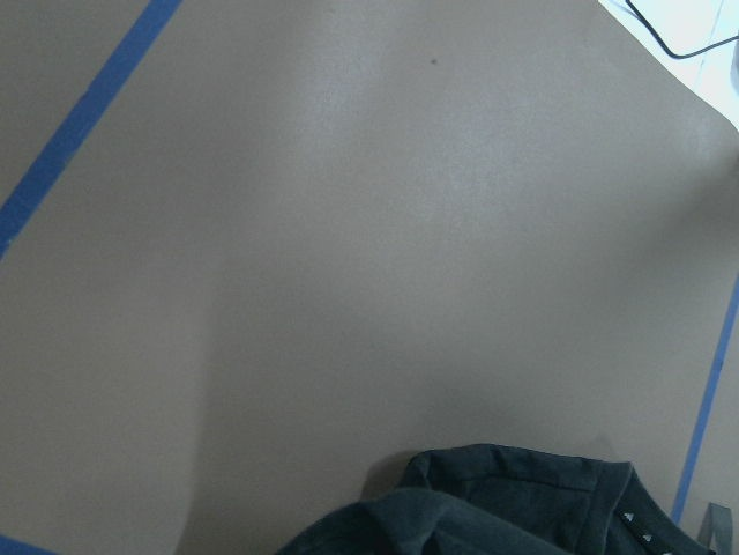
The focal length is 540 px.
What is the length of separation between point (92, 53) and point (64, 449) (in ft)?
0.52

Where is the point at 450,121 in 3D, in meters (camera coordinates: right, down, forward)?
(0.044, -0.087, 0.293)

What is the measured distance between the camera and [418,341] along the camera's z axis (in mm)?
275

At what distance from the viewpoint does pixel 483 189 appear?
0.30 metres

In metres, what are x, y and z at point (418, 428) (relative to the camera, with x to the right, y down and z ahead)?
(0.024, 0.075, 0.271)

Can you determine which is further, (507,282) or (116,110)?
(507,282)

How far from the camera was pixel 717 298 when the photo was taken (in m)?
0.38

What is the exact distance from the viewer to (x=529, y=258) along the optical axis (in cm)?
30.9

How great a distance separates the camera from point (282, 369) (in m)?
0.24

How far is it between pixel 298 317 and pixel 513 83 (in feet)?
0.61

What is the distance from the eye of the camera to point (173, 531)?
221 millimetres

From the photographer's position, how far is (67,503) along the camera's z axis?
0.678 ft

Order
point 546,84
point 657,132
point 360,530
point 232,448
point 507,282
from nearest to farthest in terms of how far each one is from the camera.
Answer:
point 360,530 < point 232,448 < point 507,282 < point 546,84 < point 657,132

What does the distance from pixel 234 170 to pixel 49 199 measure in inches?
2.95

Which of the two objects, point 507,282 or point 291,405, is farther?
point 507,282

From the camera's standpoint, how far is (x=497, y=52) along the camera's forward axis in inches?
12.19

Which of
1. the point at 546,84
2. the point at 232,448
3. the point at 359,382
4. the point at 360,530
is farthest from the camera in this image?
the point at 546,84

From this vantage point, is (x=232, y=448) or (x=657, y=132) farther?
(x=657, y=132)

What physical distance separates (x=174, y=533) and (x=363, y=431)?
91 millimetres

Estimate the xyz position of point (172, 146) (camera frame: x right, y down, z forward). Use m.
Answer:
(-0.085, -0.058, 0.232)

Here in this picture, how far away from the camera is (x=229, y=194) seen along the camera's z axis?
24.1 centimetres

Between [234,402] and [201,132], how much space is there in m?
0.12

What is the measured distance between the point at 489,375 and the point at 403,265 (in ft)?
0.25
